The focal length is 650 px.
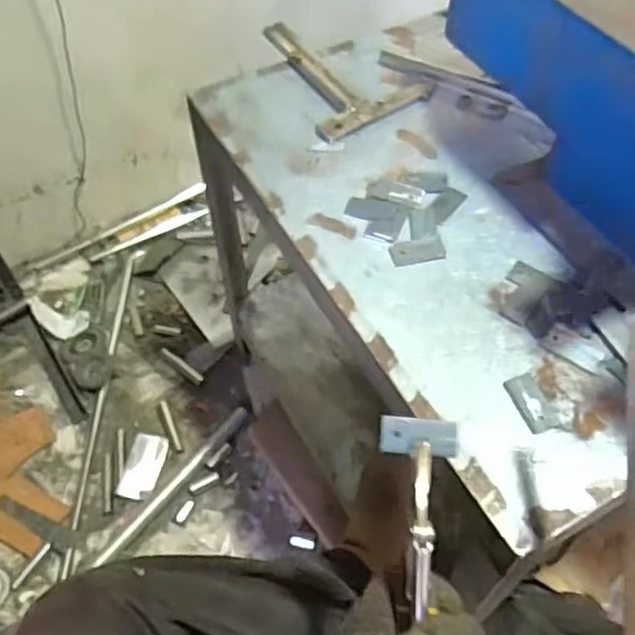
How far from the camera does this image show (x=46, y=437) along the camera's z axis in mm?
1053

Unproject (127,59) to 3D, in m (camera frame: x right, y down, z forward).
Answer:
(-0.314, -0.427, 1.078)

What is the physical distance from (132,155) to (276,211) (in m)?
0.690

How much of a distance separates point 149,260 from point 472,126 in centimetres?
75.1

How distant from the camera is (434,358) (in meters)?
0.542

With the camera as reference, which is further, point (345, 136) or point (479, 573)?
point (345, 136)

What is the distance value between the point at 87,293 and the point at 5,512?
0.415 m

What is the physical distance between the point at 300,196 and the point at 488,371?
0.837ft

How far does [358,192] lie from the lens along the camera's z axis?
65.0 centimetres

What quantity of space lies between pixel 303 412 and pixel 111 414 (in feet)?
1.134

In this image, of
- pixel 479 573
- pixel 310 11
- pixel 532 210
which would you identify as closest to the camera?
pixel 479 573

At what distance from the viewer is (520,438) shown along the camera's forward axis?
49.6cm

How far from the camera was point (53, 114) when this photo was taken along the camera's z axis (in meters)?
1.102

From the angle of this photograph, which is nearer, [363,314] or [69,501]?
[363,314]

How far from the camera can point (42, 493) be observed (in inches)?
39.27

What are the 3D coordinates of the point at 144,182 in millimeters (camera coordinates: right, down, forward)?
(-342, -266, 1292)

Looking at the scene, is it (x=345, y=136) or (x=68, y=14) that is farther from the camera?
(x=68, y=14)

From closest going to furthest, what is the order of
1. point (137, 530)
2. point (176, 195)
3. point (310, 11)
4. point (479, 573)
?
point (479, 573), point (137, 530), point (310, 11), point (176, 195)

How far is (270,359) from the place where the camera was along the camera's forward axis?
3.283 feet

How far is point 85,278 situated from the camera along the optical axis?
4.080 feet

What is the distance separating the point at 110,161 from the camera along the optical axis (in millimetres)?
1209

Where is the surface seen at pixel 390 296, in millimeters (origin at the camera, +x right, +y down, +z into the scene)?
(65, -19, 580)

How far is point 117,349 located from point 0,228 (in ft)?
1.080
